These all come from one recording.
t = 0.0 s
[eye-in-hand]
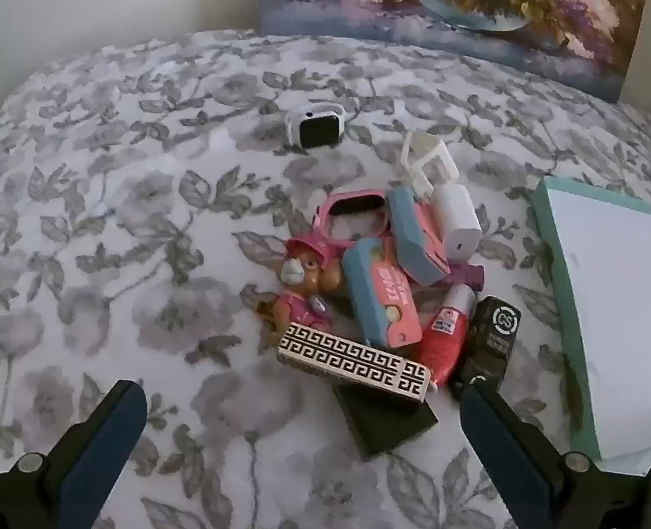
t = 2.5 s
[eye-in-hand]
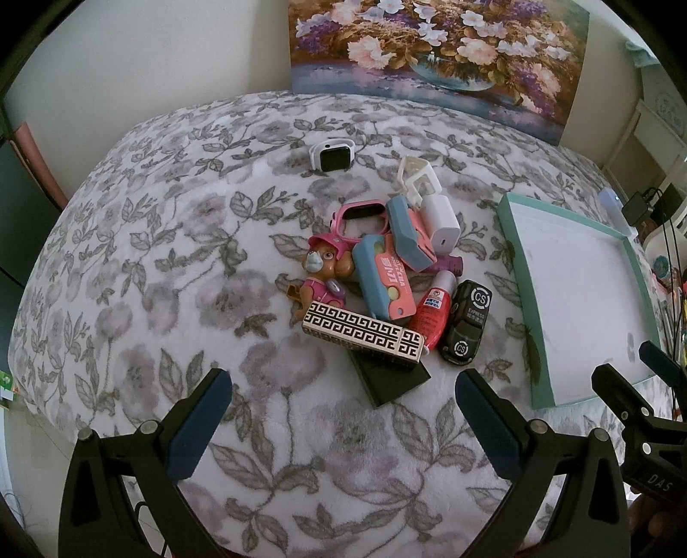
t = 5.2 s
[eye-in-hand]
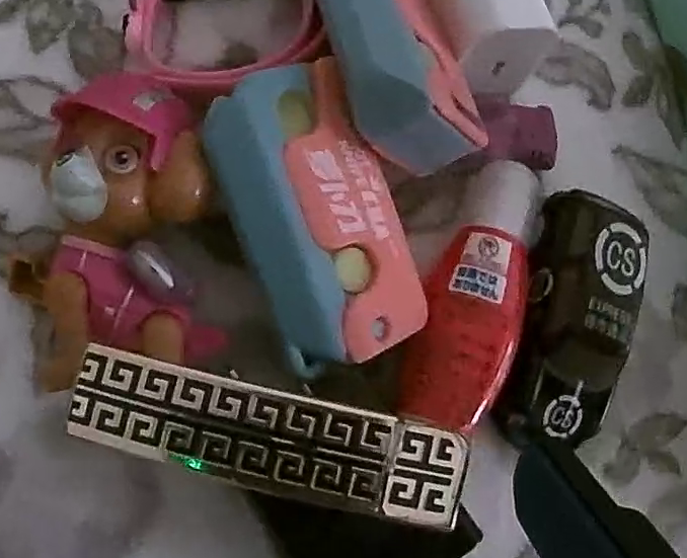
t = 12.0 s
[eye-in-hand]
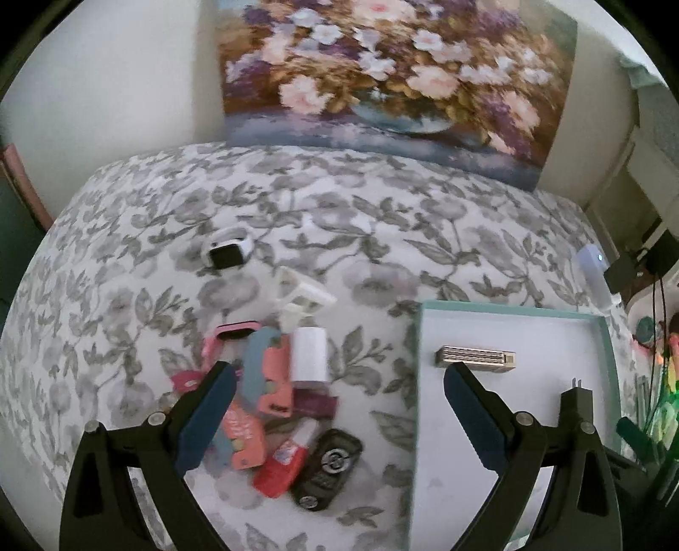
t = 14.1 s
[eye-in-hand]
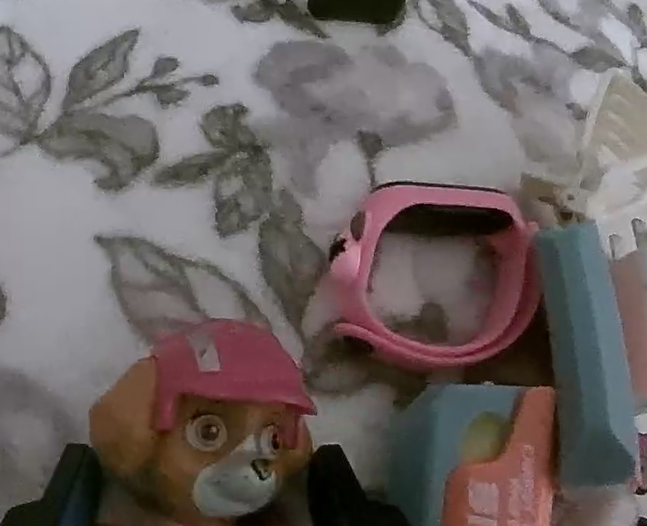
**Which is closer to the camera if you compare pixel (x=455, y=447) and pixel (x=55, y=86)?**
Pixel (x=455, y=447)

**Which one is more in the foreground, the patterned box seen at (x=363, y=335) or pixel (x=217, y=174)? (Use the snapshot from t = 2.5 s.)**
The patterned box seen at (x=363, y=335)

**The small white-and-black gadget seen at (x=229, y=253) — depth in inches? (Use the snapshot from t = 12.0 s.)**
9.9 inches

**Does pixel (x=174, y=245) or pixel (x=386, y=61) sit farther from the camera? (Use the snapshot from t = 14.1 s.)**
Pixel (x=386, y=61)

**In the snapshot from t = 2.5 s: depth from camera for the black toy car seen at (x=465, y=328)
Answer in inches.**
7.2 inches

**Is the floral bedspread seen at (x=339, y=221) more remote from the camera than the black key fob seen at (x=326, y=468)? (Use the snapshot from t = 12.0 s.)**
Yes

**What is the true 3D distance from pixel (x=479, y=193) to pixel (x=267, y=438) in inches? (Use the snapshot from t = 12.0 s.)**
16.9 inches

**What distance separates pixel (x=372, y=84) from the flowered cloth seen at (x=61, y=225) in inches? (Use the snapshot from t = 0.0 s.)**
14.2 inches

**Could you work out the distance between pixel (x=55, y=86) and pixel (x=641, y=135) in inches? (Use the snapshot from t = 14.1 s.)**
6.8 inches

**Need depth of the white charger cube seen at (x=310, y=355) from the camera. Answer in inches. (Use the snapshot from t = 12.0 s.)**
7.2 inches

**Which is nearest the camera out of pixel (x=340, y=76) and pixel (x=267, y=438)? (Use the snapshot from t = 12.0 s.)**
Pixel (x=267, y=438)

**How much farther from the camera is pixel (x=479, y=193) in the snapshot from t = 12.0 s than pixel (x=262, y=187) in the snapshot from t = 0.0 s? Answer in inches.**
2.0 inches

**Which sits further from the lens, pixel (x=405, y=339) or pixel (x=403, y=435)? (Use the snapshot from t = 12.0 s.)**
Pixel (x=405, y=339)

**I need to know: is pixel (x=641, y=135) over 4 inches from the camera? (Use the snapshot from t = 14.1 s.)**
Yes

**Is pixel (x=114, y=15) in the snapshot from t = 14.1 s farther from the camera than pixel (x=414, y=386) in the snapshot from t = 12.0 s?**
No

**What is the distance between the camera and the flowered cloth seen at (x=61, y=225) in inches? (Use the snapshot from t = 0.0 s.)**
10.9 inches

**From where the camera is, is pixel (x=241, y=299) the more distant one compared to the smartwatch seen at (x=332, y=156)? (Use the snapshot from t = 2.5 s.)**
No

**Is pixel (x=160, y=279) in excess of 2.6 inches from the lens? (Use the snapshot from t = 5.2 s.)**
Yes

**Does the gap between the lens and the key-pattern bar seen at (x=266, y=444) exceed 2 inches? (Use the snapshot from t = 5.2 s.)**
Yes

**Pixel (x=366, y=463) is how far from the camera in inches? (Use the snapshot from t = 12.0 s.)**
6.9 inches

